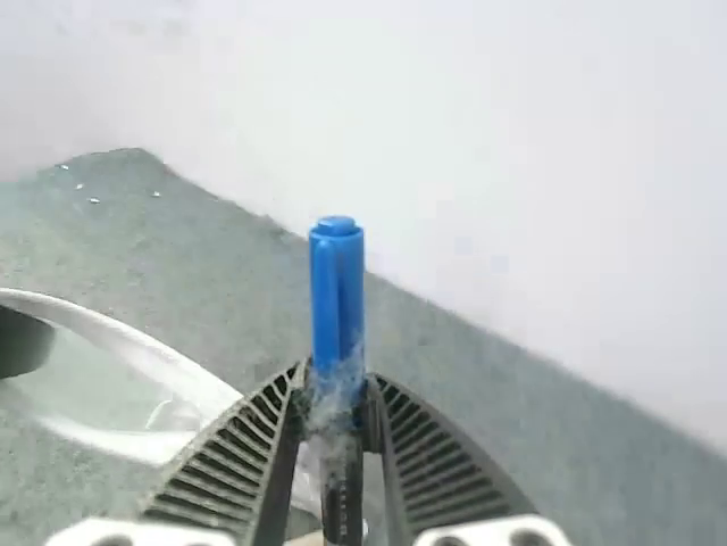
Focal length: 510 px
Can you tell me which is farther away, the blue pen at column 337, row 283 or point column 511, row 471?
A) the blue pen at column 337, row 283
B) point column 511, row 471
B

How far away does point column 176, row 163 sit from the point where this was shot?
A) 0.663 m
B) 0.424 m
A

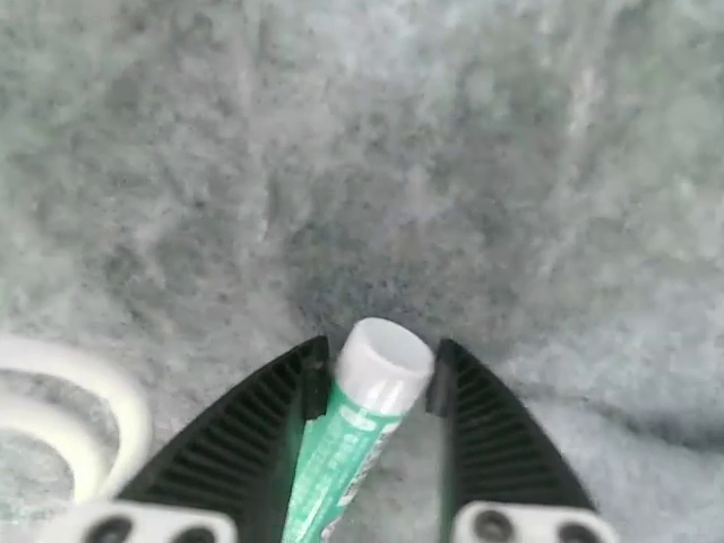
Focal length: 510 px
Can you tell me which is farther away, point column 45, row 472 or point column 247, row 216?
A) point column 247, row 216
B) point column 45, row 472
B

How far away does the white cap at column 373, row 390 sit from the point where this was shot?
A) 0.207 m
B) 0.119 m
B

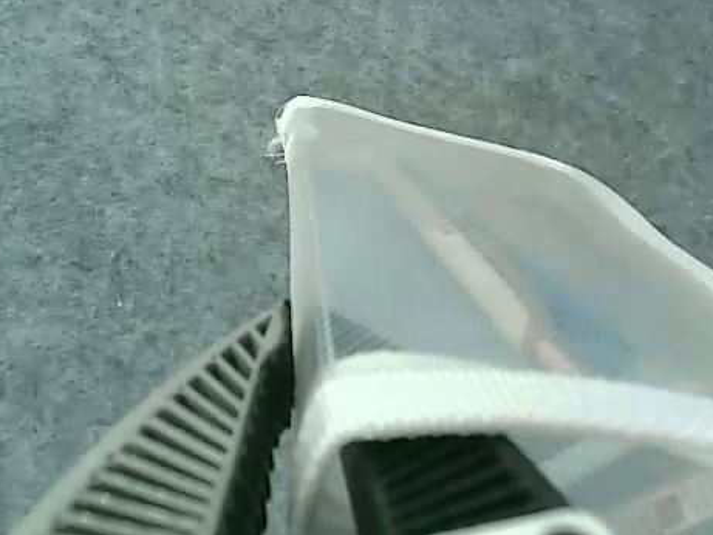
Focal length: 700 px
How far away does point column 110, row 57 sit from the point where this was shot?
A) 0.305 m
B) 0.213 m
A

